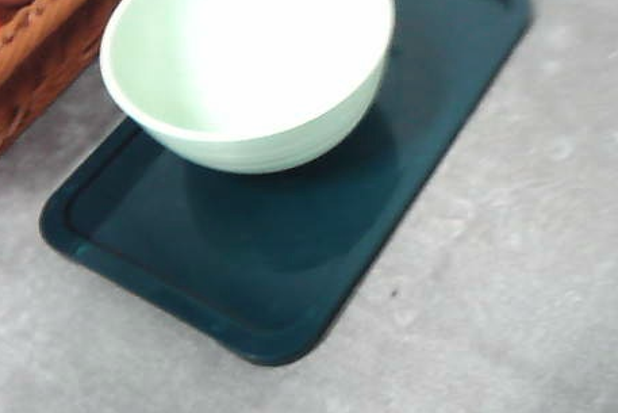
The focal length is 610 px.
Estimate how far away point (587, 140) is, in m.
0.319
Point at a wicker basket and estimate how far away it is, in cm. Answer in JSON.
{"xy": [46, 45], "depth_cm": 32.0}
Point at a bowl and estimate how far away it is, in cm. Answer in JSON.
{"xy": [248, 72], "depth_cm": 33.5}
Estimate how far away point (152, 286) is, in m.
0.288
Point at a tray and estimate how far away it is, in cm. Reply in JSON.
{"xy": [256, 259], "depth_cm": 29.6}
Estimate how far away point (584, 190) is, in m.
0.306
